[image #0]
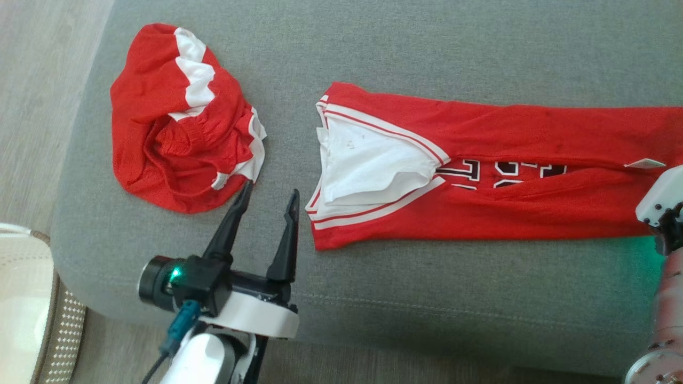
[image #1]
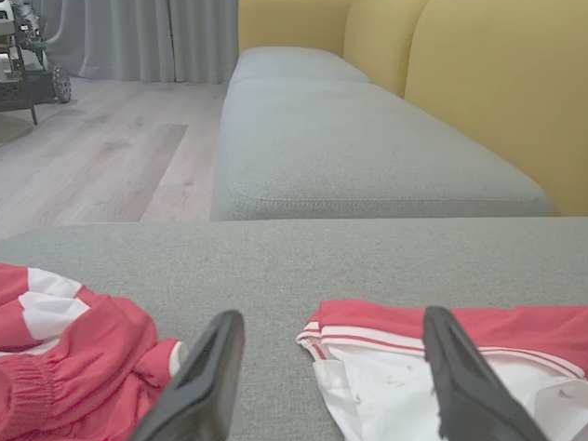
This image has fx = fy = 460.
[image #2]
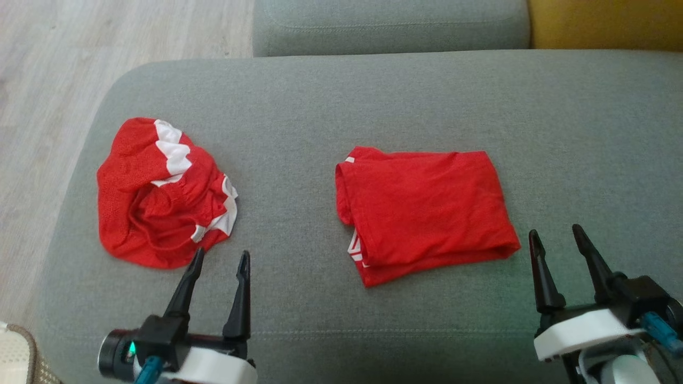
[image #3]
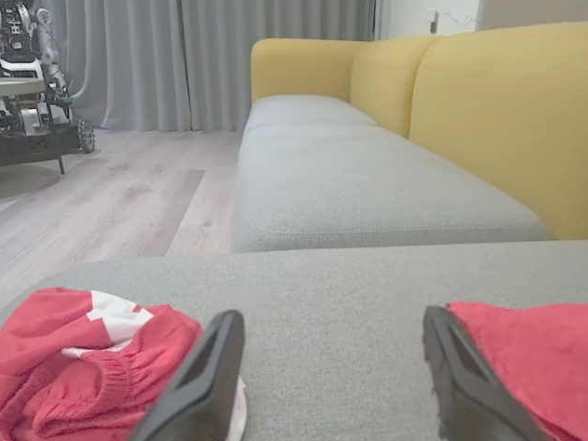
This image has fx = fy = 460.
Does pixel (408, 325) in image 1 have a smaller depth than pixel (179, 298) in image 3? Yes.
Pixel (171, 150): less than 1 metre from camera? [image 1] No.
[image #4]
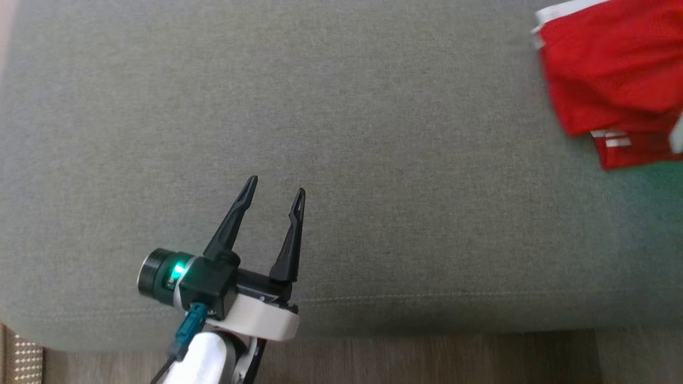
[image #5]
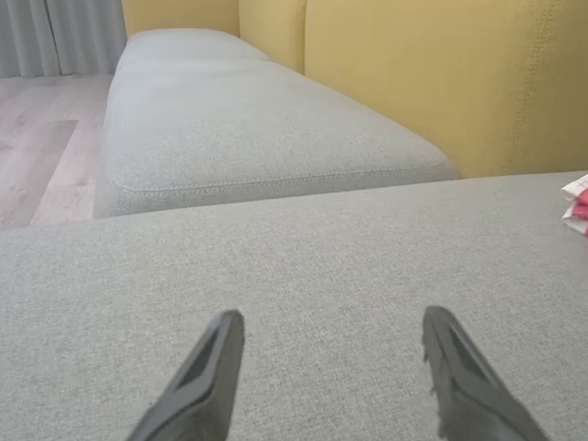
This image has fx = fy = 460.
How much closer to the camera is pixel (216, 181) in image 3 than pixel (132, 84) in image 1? 1.25 metres.
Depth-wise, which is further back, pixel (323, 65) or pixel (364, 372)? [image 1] Pixel (323, 65).
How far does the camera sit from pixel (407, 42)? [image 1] 1.71 metres.
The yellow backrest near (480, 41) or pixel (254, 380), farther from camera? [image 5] The yellow backrest near (480, 41).
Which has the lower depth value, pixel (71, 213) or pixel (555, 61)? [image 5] Pixel (555, 61).
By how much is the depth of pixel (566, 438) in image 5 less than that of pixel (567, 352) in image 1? 0.07 metres.
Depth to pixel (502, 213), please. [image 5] 0.43 metres.
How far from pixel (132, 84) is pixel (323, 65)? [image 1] 2.09 metres.
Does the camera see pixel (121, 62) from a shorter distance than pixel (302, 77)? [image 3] No.
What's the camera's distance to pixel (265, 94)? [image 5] 1.00 metres.
